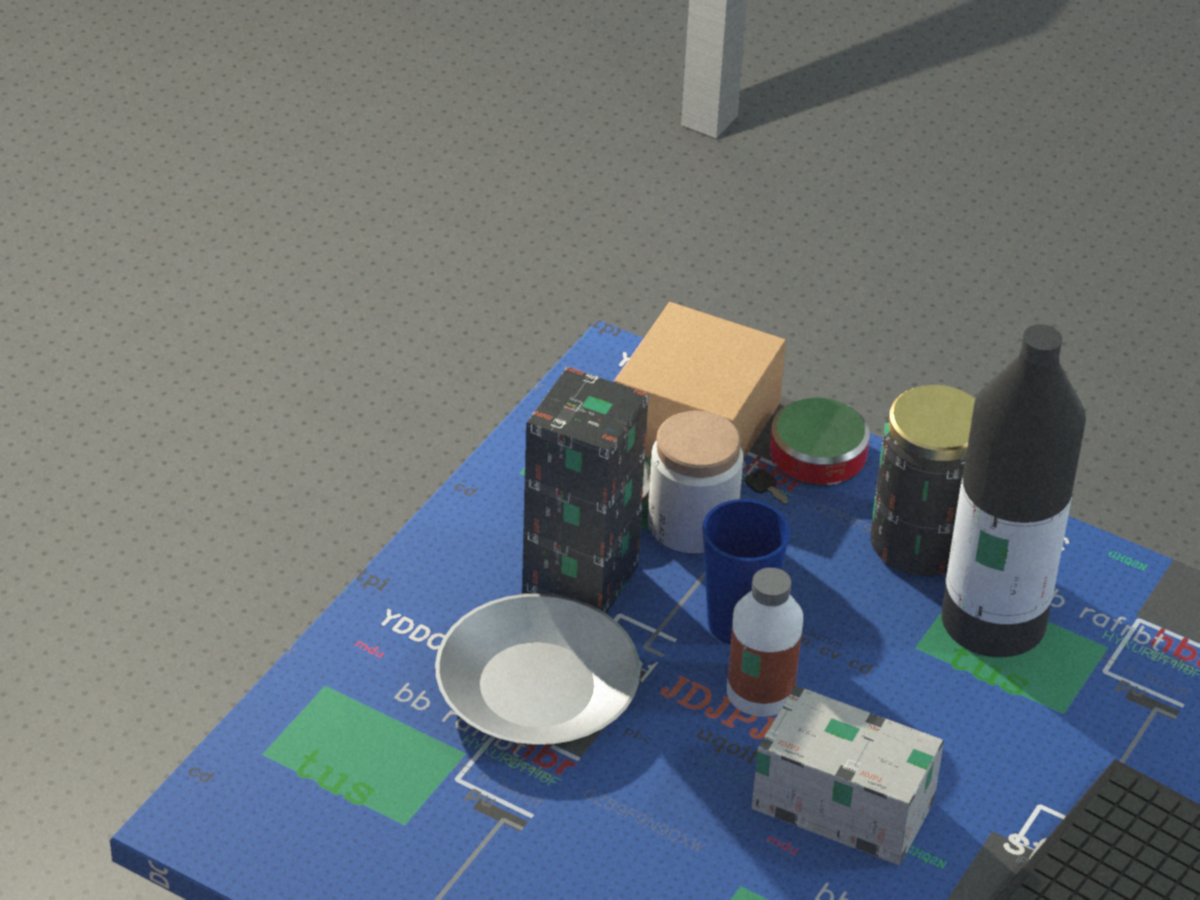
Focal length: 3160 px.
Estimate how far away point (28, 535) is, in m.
3.682
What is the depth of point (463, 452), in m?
3.811
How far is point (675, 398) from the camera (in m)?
2.700
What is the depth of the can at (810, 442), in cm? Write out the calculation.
True span ≈ 8.5 cm
Edges: (770, 442), (868, 442)
Span in the image = 868 − 770 = 98 px
Depth = focal length × true span ÷ span in the image = 3160 × 8.5 ÷ 98 = 274.1 cm
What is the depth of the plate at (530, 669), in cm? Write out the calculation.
True span ≈ 16.3 cm
Edges: (436, 669), (639, 669)
Span in the image = 639 − 436 = 203 px
Depth = focal length × true span ÷ span in the image = 3160 × 16.3 ÷ 203 = 253.7 cm
